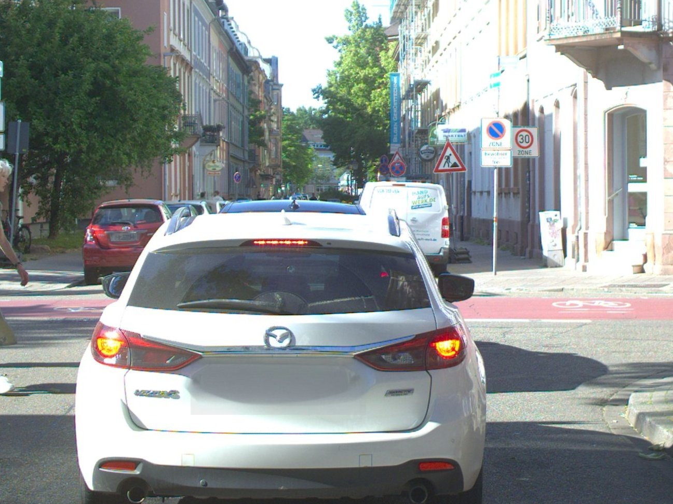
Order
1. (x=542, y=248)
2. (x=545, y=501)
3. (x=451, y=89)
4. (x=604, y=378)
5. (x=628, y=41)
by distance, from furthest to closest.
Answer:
(x=451, y=89)
(x=542, y=248)
(x=628, y=41)
(x=604, y=378)
(x=545, y=501)

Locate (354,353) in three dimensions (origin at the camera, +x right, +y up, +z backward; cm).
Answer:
(7, -41, -721)

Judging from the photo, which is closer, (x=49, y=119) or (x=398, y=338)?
(x=398, y=338)

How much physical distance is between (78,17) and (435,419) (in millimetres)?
40157

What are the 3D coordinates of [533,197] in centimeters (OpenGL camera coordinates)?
(505, 138, -4555)

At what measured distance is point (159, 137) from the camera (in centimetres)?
4694

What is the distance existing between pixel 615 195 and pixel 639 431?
21127 mm

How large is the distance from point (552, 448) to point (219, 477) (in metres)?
4.23

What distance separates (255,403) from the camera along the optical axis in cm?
732

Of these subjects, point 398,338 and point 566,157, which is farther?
point 566,157

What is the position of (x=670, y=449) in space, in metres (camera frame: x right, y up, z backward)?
(2.05, -1.21, -10.90)

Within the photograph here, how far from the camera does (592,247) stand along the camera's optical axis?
33443 millimetres

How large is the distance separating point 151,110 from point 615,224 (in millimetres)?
16112

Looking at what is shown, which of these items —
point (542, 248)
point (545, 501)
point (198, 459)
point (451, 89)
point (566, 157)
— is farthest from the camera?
point (451, 89)

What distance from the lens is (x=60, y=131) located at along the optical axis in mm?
44150

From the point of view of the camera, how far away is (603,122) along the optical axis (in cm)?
3277

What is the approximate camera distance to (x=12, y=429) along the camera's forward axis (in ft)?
38.6

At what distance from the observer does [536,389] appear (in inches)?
552

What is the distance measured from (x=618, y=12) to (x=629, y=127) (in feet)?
6.84

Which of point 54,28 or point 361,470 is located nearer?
point 361,470

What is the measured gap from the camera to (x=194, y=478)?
718cm

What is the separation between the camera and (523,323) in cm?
2020

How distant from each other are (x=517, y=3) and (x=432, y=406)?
4265 centimetres
